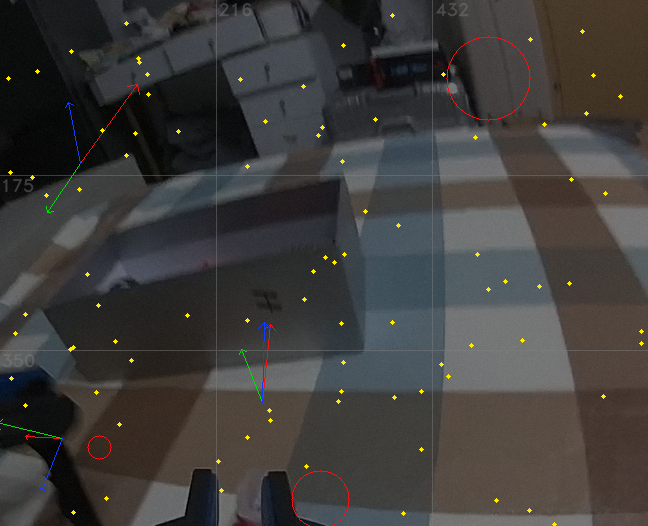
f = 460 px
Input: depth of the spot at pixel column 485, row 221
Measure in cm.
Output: Approximately 33.4 centimeters.
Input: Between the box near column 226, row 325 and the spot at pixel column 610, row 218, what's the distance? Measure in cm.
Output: Approximately 29.0 centimeters.
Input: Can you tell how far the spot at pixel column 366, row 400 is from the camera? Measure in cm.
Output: Approximately 20.9 centimeters.
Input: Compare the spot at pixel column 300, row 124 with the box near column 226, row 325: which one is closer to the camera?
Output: The box near column 226, row 325.
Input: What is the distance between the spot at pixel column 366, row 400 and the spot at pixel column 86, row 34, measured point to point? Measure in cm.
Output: Approximately 235.4 centimeters.
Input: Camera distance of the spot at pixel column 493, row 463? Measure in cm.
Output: Approximately 16.3 centimeters.
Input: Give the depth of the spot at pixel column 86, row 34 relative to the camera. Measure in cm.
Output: Approximately 186.6 centimeters.
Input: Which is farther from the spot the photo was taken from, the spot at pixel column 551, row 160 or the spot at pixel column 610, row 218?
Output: The spot at pixel column 551, row 160.
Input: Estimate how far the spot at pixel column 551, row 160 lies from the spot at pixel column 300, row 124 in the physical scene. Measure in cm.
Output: Approximately 145.1 centimeters.
